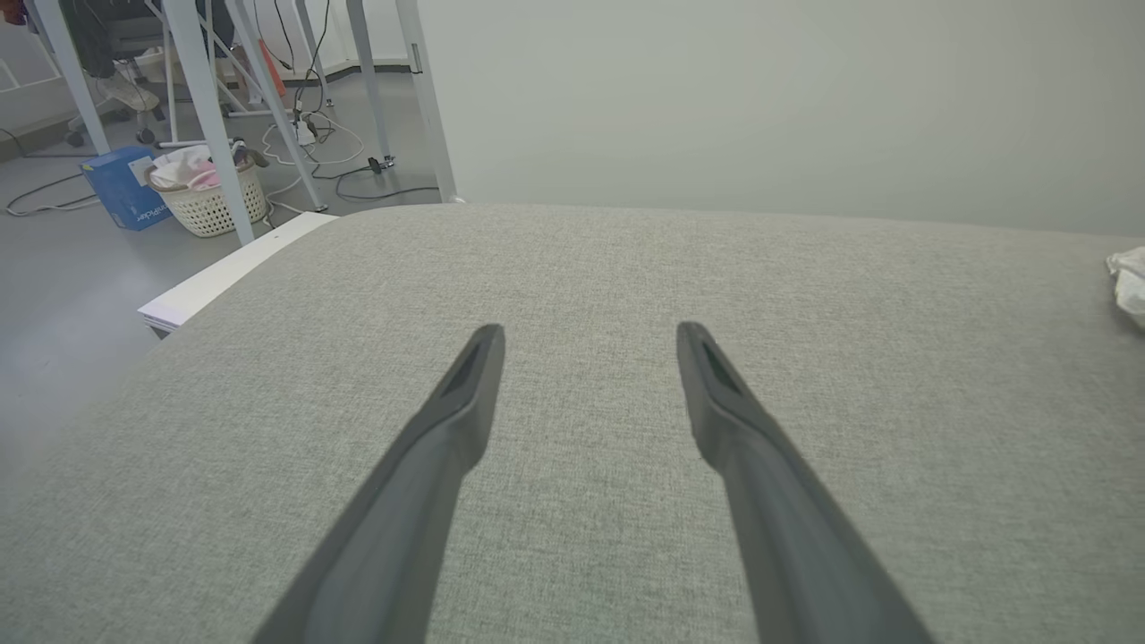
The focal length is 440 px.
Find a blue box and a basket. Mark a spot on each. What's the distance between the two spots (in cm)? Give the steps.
Blue box: at (113, 171), depth ≈ 109.7 cm
Basket: at (200, 211), depth ≈ 107.9 cm
Difference in the image plane ≈ 29.7 cm
Depth difference = 109.7 - 107.9 = 1.8 cm
Straight-line distance = sqrt(difference in the image plane^2 + depth difference^2) = sqrt(29.7^2 + 1.8^2) = 29.8 cm
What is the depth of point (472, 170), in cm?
65.0
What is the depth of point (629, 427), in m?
0.193
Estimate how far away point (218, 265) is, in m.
0.692
